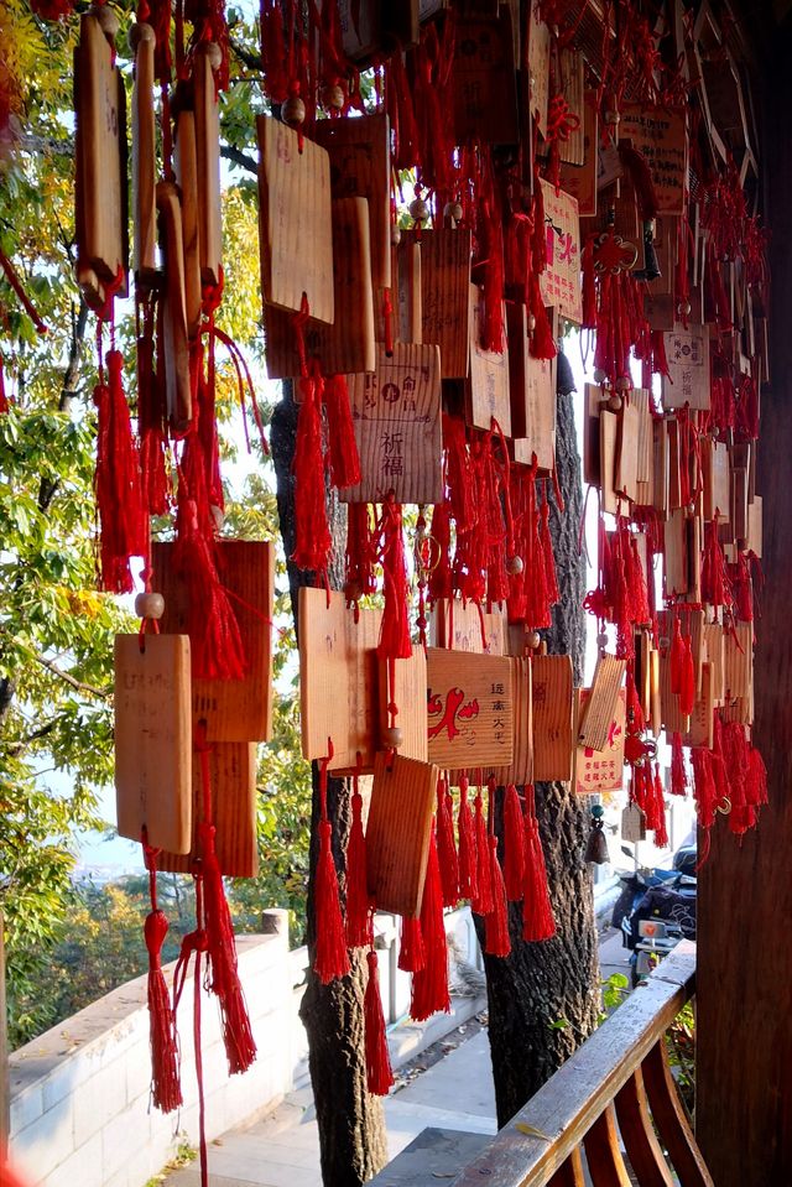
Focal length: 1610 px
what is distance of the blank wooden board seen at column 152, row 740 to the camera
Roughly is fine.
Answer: 755 millimetres
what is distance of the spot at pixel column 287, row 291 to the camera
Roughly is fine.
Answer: 807 millimetres
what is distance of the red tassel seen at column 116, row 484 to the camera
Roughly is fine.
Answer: 757 millimetres
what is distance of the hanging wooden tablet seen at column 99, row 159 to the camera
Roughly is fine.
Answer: 710 millimetres
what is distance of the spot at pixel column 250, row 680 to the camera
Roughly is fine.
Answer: 792 millimetres
